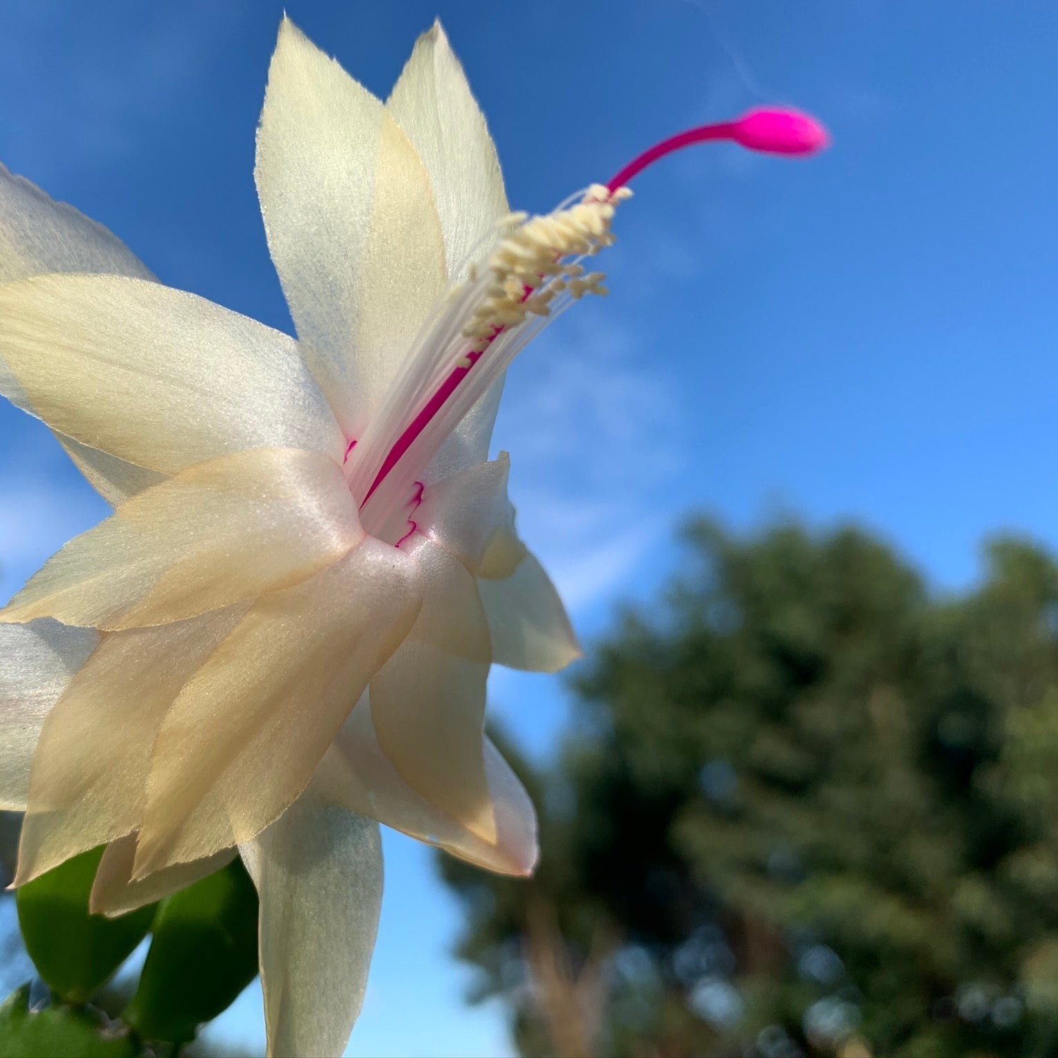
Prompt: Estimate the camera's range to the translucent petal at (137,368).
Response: 0.094 m

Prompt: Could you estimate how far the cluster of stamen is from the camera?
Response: 0.099 m

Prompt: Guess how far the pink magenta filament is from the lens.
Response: 0.111 m

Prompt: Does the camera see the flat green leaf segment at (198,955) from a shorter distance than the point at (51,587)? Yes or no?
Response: no

